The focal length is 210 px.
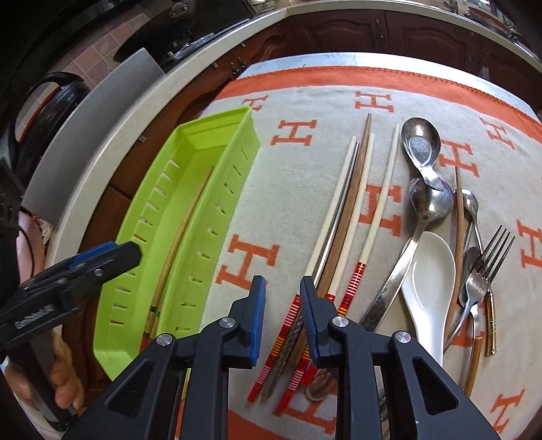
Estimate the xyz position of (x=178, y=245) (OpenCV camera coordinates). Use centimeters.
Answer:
(-10.7, 1.3, 19.8)

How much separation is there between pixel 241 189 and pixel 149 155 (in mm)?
236

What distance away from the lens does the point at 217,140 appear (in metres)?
0.232

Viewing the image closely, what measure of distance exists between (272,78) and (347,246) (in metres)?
0.329

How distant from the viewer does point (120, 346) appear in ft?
0.532

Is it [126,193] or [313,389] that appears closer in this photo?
[313,389]

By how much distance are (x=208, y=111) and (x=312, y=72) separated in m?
0.195

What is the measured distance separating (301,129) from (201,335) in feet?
0.706

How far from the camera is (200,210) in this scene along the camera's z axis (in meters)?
0.142

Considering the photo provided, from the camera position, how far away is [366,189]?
0.157m

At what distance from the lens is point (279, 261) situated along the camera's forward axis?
6.20 inches

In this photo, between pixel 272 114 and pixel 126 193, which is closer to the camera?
pixel 272 114

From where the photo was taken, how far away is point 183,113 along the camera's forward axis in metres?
0.327

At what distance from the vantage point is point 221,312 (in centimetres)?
15.5

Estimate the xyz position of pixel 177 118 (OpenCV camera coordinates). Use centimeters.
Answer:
(-19.8, -22.1, 32.0)

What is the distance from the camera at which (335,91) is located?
223 mm

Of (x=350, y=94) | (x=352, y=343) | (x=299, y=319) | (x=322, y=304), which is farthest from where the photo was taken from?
(x=350, y=94)
